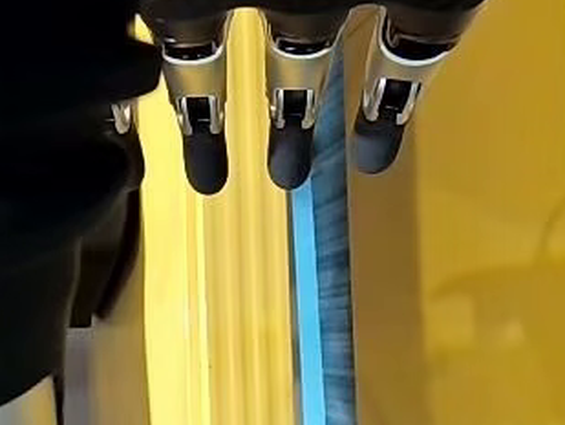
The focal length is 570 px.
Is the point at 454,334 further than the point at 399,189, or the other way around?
the point at 399,189

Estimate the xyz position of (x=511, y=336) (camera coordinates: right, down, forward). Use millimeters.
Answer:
(188, 102, 473)

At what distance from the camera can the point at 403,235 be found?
1.977ft

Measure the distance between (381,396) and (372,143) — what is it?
1.738 ft

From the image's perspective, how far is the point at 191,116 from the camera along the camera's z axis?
0.153 metres

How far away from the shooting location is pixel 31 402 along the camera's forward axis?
7.0cm

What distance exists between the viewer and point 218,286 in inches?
8.51

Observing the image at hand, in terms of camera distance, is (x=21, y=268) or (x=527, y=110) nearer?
(x=21, y=268)

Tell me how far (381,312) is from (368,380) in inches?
3.35

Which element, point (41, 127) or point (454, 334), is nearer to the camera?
point (41, 127)

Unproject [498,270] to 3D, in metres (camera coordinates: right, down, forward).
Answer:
(0.181, 0.049, 0.488)

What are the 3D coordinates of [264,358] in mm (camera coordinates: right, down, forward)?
(-7, 58, 224)

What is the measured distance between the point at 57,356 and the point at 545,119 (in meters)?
0.456

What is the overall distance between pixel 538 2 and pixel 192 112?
403mm

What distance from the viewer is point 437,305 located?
55.2 cm

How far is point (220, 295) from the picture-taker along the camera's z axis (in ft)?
0.710

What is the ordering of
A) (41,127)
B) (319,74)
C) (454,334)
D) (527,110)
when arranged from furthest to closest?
(454,334) > (527,110) > (319,74) > (41,127)

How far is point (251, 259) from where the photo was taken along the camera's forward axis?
0.733 ft

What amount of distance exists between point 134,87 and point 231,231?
0.520 ft

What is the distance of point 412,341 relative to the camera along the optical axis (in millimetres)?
587

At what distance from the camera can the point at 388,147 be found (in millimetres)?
165

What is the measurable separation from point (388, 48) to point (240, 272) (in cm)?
11.3

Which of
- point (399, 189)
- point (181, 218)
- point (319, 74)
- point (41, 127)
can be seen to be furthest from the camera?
point (399, 189)
